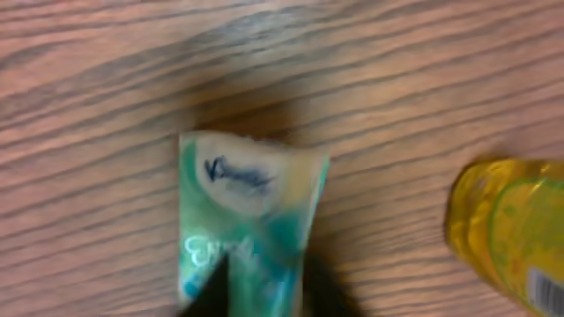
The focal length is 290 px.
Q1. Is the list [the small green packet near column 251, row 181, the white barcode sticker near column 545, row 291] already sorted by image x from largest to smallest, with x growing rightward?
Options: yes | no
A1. no

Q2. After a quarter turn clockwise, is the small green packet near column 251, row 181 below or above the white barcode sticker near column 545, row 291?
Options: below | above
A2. above

